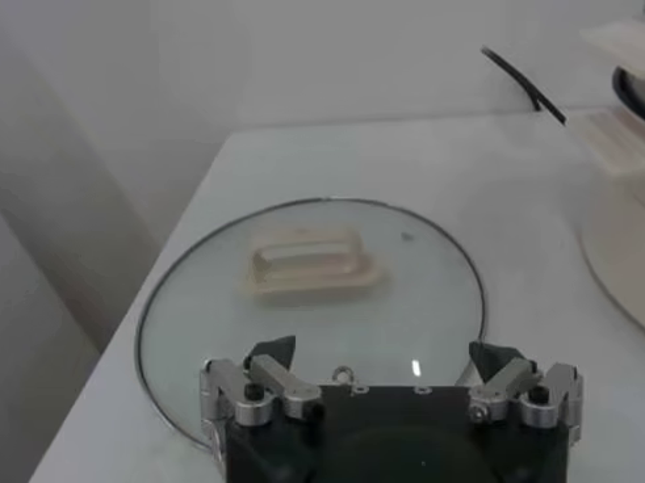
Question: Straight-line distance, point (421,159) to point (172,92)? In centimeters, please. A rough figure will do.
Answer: approximately 36 centimeters

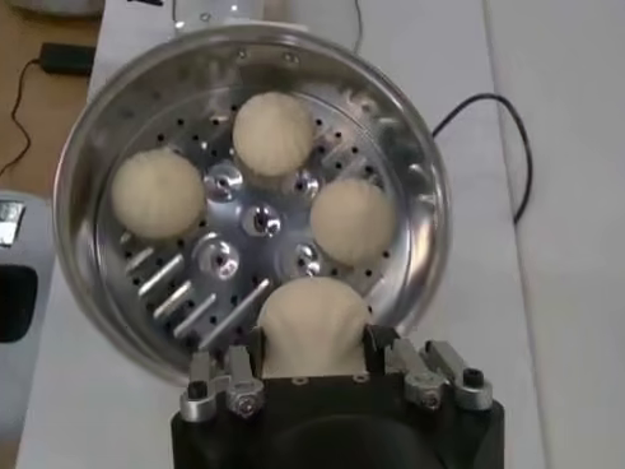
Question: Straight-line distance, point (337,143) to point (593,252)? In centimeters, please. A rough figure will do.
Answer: approximately 43 centimeters

